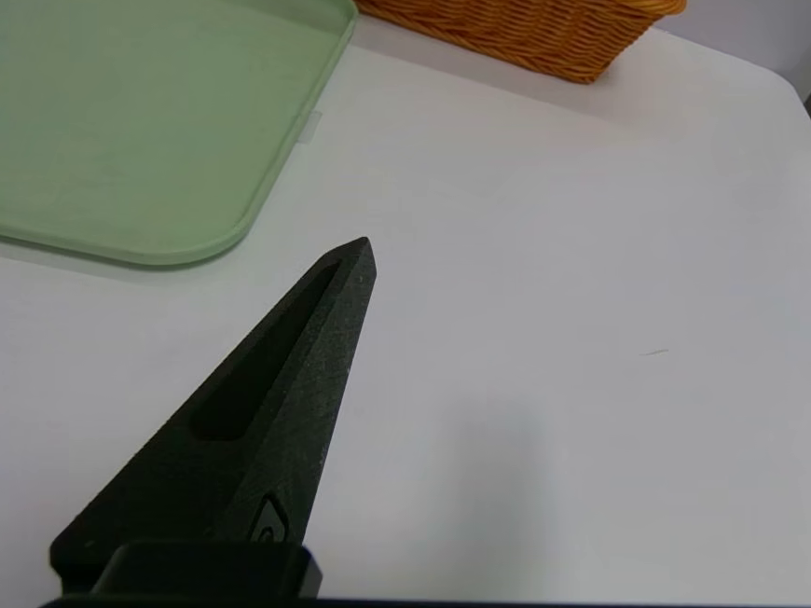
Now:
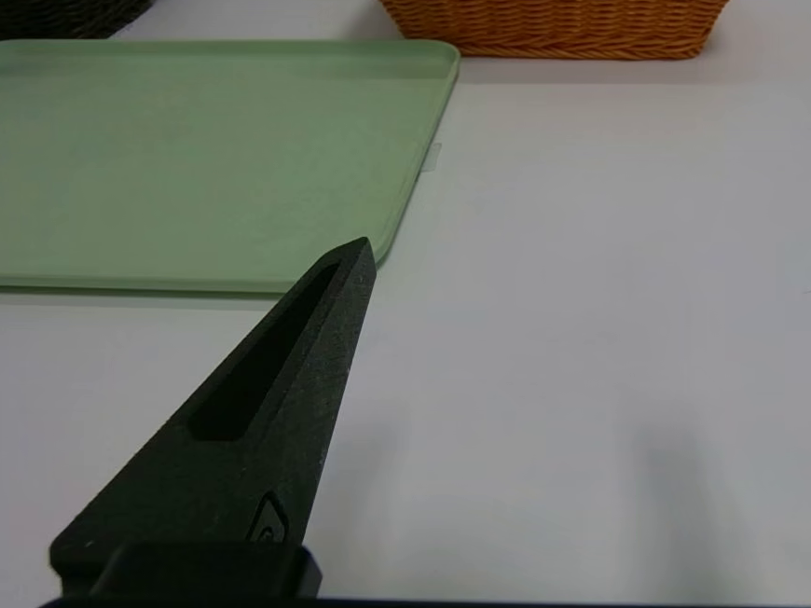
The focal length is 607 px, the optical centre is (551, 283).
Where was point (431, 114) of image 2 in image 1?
[315, 74]
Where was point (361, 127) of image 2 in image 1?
[232, 68]
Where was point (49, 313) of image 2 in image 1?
out of view
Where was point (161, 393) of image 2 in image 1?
out of view
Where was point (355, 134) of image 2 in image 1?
[224, 76]
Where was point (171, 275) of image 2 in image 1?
out of view
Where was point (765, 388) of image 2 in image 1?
[593, 441]
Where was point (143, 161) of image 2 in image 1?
out of view
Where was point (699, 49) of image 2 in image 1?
[595, 78]
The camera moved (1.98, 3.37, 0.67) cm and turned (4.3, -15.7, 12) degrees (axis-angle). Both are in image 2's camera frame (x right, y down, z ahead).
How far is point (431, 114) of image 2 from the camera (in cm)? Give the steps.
Match in image 1: (315, 74)
Lens distortion: small
Corrected for the turn = (315, 74) rotated by (-4.3, 15.7, -12) degrees = (464, 168)
Disparity in y = 168 − 114 = 54 px
Pixels from centre = 168 − 283 = -115 px
Depth = (focal length × move down − pixels from centre × move ahead) / disparity = (607 × 3.37 − (-115) × 0.67) / 54 = (2045.59 − (-77.05)) / 54 = 2122.64 / 54 = 39.3 cm
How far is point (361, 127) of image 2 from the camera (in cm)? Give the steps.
Match in image 1: (232, 68)
Lens distortion: small
Corrected for the turn = (232, 68) rotated by (-4.3, 15.7, -12) degrees = (397, 183)
Disparity in y = 183 − 127 = 56 px
Pixels from centre = 183 − 283 = -100 px
Depth = (focal length × move down − pixels from centre × move ahead) / disparity = (607 × 3.37 − (-100) × 0.67) / 56 = (2045.59 − (-67)) / 56 = 2112.59 / 56 = 37.7 cm
